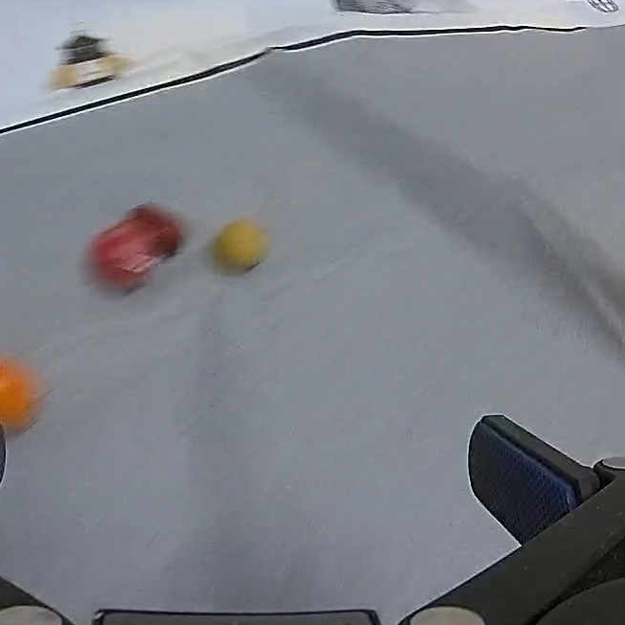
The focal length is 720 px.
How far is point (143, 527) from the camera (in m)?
0.25
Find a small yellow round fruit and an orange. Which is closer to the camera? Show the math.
Small yellow round fruit: at (242, 243), depth ≈ 35.7 cm
Orange: at (2, 386), depth ≈ 28.1 cm
Compare the depths: 28.1 < 35.7
Closer: orange
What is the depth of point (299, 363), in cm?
30.9
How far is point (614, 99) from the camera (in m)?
0.46
